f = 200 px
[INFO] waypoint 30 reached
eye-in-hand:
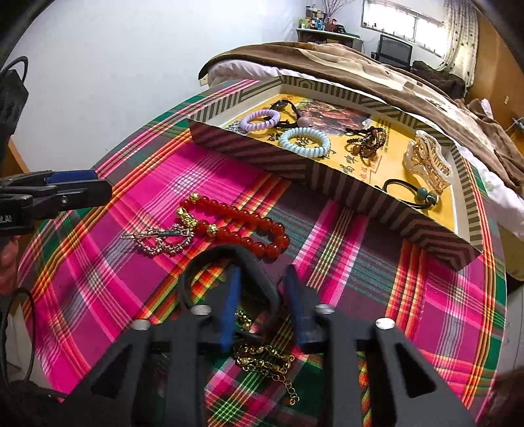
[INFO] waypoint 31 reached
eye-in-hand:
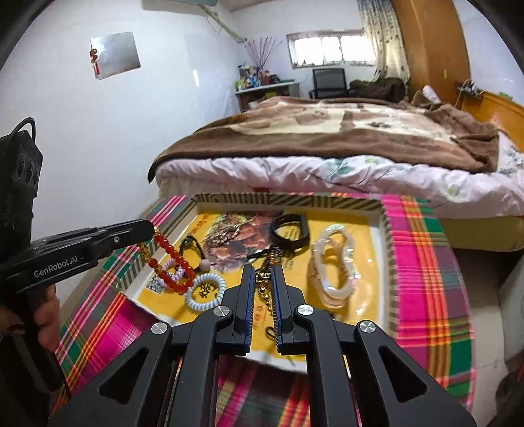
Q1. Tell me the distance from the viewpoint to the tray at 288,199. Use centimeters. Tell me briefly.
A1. Maybe 30.9 centimeters.

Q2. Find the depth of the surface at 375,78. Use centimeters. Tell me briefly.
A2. The surface at 375,78 sits about 169.8 centimeters away.

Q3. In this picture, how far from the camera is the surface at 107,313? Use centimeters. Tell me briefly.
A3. Approximately 22.1 centimeters.

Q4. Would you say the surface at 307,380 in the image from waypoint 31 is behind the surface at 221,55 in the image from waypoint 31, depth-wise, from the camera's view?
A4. no

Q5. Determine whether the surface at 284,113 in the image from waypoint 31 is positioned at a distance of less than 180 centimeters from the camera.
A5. yes

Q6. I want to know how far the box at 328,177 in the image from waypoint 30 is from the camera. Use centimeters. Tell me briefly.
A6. Depth: 14.7 centimeters.

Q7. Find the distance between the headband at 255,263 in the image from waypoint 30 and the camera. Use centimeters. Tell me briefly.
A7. That's 11.6 centimeters.

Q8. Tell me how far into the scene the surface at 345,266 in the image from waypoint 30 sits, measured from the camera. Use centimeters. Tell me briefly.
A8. 13.0 centimeters or so.

